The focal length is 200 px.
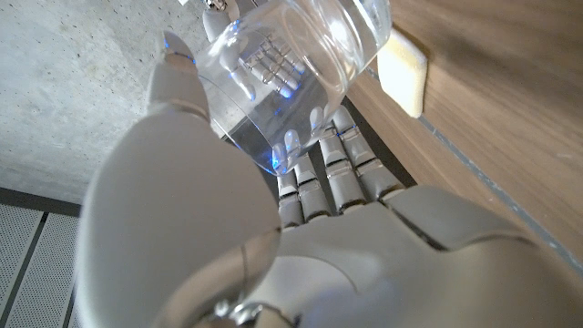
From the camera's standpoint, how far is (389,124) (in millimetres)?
450

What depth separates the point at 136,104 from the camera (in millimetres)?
933

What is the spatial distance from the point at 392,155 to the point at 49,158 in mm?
1492

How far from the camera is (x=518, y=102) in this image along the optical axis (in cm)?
14.8

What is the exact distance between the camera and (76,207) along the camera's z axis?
1213 mm

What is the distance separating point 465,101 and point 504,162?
6.5cm

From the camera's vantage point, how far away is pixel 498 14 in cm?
12.8

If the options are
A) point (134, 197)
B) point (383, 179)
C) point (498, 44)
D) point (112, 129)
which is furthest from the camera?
point (112, 129)

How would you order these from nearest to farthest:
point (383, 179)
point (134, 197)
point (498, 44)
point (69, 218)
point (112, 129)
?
point (134, 197) < point (383, 179) < point (498, 44) < point (112, 129) < point (69, 218)

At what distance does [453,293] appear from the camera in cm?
4.6

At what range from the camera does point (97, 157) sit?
41.64 inches

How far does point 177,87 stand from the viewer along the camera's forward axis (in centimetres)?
7.4

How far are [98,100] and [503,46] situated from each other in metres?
1.215

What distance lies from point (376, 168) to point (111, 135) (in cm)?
127.9

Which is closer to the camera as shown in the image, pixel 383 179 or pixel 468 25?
pixel 383 179

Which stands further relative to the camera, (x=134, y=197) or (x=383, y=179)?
(x=383, y=179)

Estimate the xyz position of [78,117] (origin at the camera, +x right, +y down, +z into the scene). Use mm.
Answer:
(-912, -210, 888)

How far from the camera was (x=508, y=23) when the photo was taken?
0.412ft

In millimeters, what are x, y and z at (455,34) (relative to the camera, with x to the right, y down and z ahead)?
(137, -101, 165)

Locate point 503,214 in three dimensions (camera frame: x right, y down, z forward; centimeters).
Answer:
(25.7, 5.0, 24.1)

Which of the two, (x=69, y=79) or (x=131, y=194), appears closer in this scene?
(x=131, y=194)

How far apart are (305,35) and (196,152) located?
0.088 metres

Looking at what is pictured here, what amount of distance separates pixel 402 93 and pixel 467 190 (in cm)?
15.9
